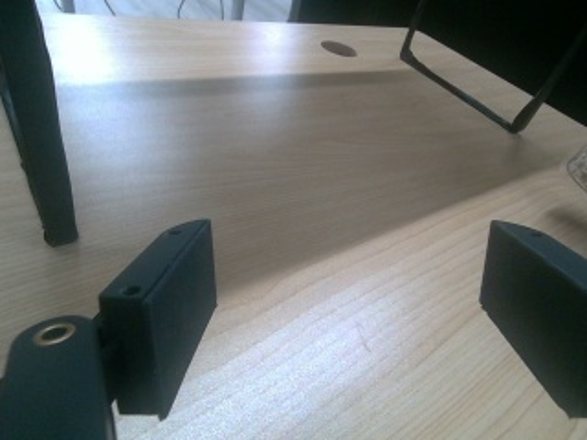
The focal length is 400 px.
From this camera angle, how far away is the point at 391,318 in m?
0.209

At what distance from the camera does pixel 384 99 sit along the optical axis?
0.426 meters

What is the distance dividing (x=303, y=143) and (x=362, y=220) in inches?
3.66

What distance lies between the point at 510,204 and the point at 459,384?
0.191 metres

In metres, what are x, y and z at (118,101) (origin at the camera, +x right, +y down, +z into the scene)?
(-0.134, -0.091, 0.312)

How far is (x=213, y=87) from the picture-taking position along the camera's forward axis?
1.192ft

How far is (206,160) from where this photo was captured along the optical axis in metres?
0.279

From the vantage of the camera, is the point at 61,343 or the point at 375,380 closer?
the point at 61,343

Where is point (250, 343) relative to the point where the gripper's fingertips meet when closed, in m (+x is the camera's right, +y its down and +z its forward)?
(-0.036, 0.050, 0.071)

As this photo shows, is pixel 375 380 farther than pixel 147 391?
Yes

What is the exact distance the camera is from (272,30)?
1.714 feet

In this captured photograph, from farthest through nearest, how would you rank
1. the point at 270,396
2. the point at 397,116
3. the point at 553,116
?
1. the point at 553,116
2. the point at 397,116
3. the point at 270,396

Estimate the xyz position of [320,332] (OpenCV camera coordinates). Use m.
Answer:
(0.013, 0.055, 0.193)

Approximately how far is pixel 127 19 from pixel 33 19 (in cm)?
35.9

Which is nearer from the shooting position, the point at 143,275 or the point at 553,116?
the point at 143,275

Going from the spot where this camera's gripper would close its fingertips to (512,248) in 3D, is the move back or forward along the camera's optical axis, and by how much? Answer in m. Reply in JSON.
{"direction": "back", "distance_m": 0.023}

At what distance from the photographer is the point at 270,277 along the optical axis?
213 mm

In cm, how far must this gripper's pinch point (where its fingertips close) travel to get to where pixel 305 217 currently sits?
14.4

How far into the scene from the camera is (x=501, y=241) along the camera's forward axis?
3.67 inches

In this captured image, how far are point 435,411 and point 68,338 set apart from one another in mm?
162

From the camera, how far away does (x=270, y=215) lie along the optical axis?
9.83 inches

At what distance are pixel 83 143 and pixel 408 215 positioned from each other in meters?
0.224

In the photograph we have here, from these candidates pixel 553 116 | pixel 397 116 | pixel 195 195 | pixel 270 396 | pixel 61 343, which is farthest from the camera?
pixel 553 116

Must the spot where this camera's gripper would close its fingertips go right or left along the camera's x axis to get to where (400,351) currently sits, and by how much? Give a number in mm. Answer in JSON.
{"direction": "right", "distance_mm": 37}

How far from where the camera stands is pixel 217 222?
0.774ft

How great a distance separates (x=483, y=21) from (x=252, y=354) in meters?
0.980

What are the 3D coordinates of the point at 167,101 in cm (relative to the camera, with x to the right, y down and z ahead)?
(-10.2, -9.6, 32.8)
